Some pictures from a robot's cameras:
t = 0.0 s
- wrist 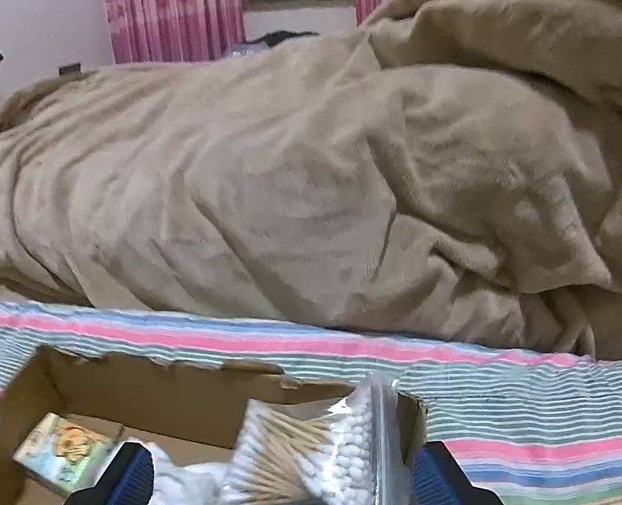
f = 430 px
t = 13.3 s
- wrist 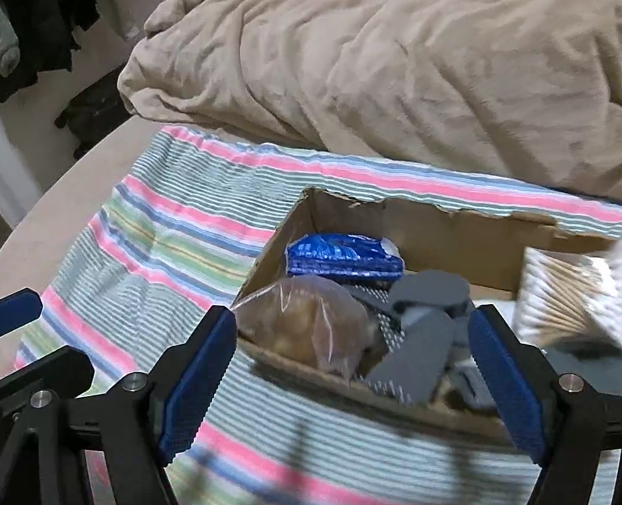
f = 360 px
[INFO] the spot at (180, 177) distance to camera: 38.4 centimetres
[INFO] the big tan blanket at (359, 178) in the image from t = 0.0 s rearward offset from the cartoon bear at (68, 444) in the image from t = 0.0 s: 9.0 centimetres
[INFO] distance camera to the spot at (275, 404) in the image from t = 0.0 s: 20.3 centimetres
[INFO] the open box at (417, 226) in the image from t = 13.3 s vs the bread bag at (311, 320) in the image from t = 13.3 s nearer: the bread bag
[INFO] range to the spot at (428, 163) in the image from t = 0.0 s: 30.8 centimetres
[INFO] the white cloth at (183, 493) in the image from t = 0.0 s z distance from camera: 18.6 centimetres
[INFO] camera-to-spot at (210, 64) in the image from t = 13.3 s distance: 45.6 centimetres
